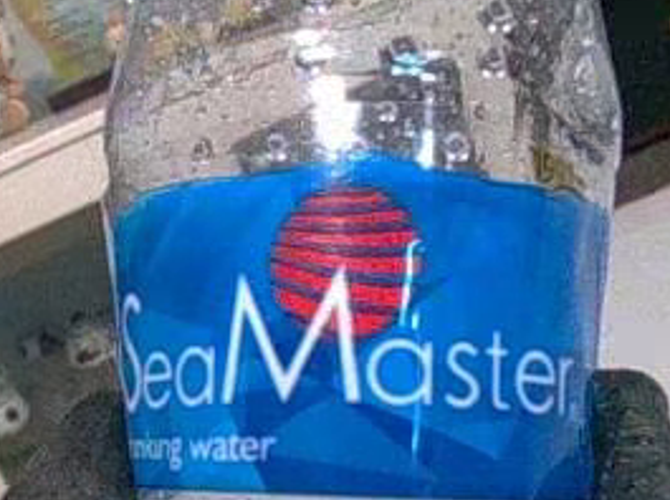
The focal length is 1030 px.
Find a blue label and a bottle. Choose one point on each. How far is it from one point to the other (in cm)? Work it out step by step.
Blue label: pixel (370, 327), depth ≈ 7.7 cm
Bottle: pixel (365, 137), depth ≈ 8.1 cm
Difference across the image ≈ 1.5 cm
Depth difference = 8.1 − 7.7 = 0.4 cm
Total distance = √(difference across the image² + depth difference²) = √(1.5² + 0.4²) = 1.6 cm
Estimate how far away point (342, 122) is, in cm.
8.2
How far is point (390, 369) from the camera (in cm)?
7.7
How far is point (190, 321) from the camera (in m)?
0.082
